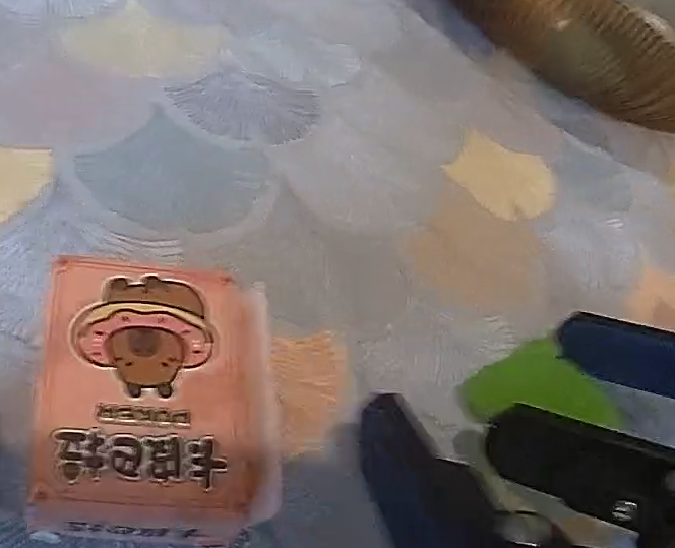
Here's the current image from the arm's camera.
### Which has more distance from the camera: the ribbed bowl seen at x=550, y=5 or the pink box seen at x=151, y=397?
The ribbed bowl.

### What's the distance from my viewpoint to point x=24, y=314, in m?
Approximately 0.13 m.

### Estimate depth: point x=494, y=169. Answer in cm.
Approximately 23 cm.

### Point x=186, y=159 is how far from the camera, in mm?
Approximately 174 mm.

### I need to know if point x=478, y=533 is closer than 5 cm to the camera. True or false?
False.

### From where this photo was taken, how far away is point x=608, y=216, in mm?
Approximately 252 mm.

